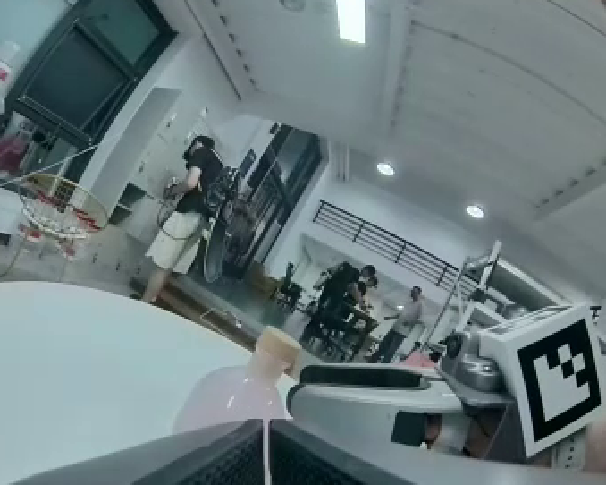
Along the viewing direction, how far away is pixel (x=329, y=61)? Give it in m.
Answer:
2.57 metres
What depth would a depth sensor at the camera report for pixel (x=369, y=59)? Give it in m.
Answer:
2.34 metres
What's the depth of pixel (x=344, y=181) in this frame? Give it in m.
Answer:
5.30 metres
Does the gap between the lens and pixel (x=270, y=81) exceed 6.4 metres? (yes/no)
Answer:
no
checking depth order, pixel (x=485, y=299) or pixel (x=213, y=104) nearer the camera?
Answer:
pixel (x=485, y=299)
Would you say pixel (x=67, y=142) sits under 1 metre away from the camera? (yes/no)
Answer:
no
